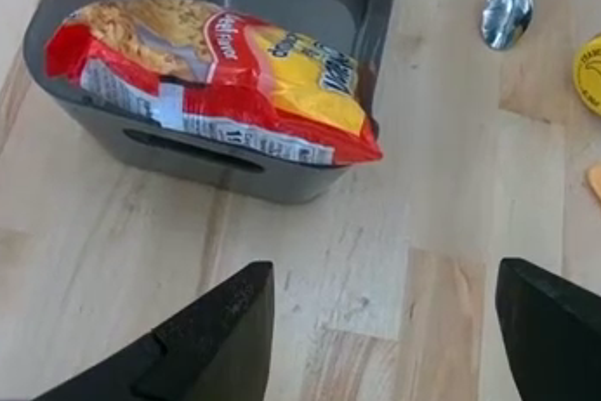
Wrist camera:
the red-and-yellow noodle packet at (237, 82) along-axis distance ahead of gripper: 9.2 centimetres.
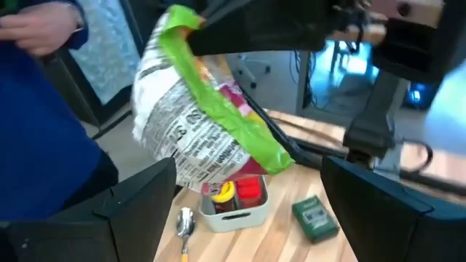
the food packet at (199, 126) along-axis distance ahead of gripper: 1.5 centimetres.
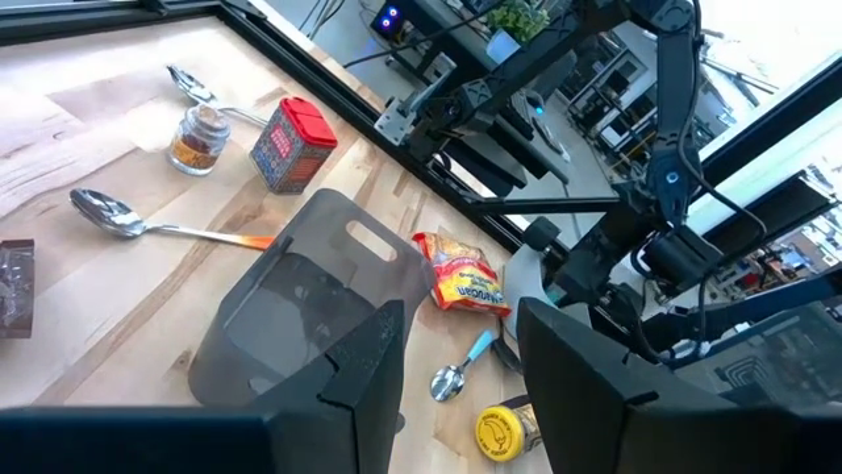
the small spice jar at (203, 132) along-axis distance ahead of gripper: 29.2 centimetres.
